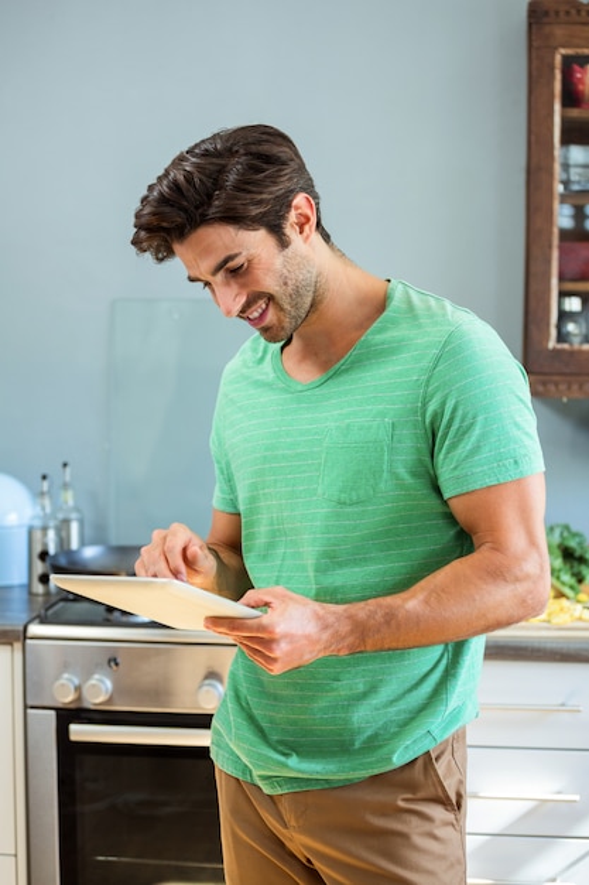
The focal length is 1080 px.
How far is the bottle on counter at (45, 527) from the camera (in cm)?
251.5
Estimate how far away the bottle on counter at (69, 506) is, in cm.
263.5
